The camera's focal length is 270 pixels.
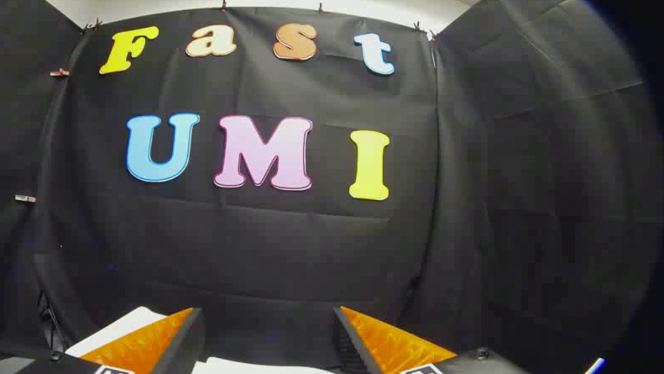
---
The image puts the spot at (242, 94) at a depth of 1.0 m.
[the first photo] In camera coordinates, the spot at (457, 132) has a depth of 1.2 m.
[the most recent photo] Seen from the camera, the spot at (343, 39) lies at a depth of 1.2 m.
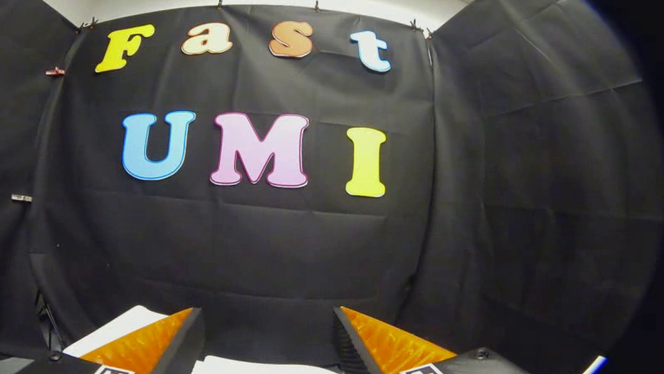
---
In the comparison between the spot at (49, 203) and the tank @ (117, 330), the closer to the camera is the tank @ (117, 330).
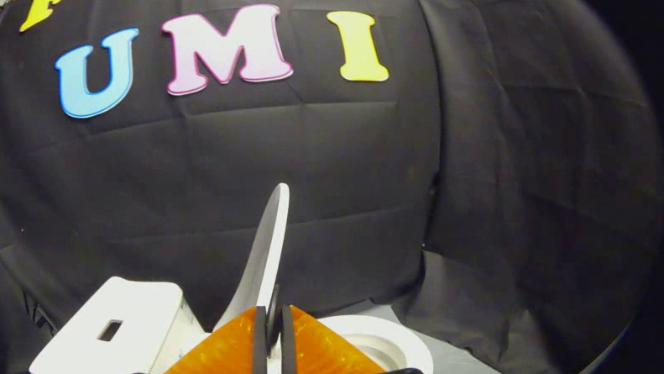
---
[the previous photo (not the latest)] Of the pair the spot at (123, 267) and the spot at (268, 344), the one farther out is the spot at (268, 344).
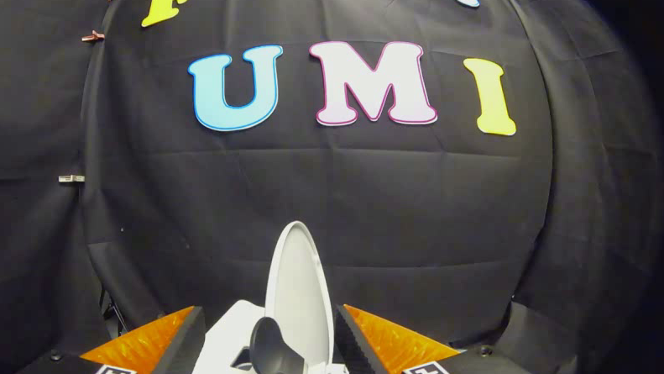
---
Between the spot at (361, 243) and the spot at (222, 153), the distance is 0.5 m.
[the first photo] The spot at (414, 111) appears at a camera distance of 1.2 m.
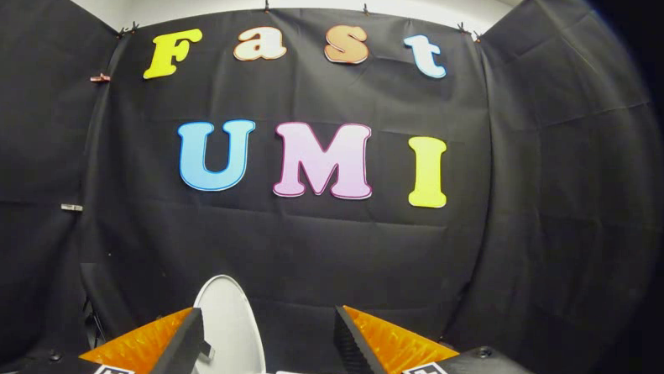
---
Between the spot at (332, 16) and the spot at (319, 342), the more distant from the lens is the spot at (332, 16).
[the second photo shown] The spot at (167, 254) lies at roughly 0.9 m from the camera.
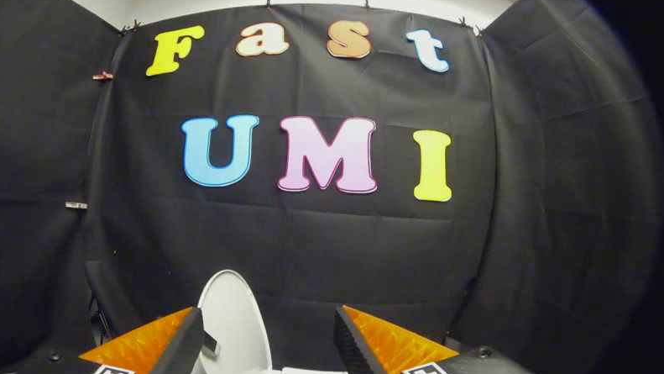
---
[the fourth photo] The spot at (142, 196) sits 0.8 m from the camera.
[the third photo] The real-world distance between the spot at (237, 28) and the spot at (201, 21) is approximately 0.1 m.
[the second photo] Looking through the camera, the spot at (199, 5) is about 1.1 m away.
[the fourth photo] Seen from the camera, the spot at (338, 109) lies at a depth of 0.8 m.
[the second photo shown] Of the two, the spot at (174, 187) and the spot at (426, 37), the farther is the spot at (426, 37).
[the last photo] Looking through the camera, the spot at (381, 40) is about 1.2 m away.
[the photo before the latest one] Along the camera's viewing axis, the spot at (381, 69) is 1.1 m out.
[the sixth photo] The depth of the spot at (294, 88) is 1.0 m.
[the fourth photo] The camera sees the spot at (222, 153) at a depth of 0.8 m.
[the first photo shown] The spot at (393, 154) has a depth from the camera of 1.2 m.
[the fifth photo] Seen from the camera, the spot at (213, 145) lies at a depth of 1.0 m.
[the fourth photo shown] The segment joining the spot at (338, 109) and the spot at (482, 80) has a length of 0.5 m.
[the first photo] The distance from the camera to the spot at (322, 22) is 1.2 m.
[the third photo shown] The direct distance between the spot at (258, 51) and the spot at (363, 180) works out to 0.6 m.
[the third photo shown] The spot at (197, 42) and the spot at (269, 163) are 0.5 m apart.
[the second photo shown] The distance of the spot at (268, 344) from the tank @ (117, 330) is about 0.7 m.
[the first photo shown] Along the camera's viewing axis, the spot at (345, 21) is 1.3 m out.
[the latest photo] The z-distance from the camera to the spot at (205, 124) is 1.0 m.
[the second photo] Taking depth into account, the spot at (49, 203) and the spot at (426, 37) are 2.2 m apart.
